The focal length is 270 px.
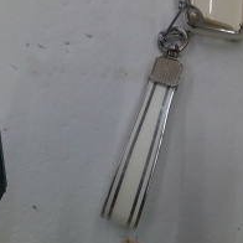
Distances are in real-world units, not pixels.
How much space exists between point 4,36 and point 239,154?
158 millimetres

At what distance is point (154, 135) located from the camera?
147 millimetres

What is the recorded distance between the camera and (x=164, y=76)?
155 millimetres

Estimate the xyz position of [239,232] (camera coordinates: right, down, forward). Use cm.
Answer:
(5.9, 5.5, 13.7)

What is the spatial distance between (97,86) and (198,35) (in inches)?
2.71

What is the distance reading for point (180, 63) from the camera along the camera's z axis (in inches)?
6.17

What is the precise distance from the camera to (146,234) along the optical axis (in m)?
0.137

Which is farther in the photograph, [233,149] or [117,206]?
[233,149]

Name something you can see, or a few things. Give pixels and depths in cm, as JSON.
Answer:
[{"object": "strap", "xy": [145, 154], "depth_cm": 14.2}, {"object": "fob", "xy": [218, 1], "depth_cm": 16.0}]

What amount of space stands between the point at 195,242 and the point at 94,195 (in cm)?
5.6

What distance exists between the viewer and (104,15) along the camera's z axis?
0.562ft

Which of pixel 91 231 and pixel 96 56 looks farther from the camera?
pixel 96 56

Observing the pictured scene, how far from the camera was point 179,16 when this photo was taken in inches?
6.65

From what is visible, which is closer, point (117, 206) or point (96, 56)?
point (117, 206)

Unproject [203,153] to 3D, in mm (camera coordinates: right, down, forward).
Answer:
(44, 17, 147)

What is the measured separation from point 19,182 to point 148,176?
71 mm

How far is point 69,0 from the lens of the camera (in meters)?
0.175

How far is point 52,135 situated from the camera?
0.499 ft
